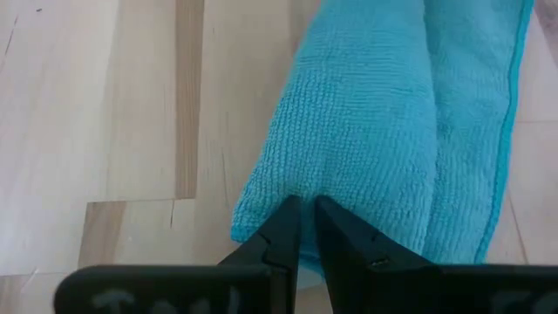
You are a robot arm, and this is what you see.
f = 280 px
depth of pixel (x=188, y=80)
12.2cm.

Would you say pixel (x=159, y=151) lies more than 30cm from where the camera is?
No.

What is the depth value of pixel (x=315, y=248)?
10.3cm.

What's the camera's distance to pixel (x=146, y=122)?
11.7cm.

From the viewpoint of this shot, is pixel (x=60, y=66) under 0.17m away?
Yes.

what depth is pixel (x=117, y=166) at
11.0cm.

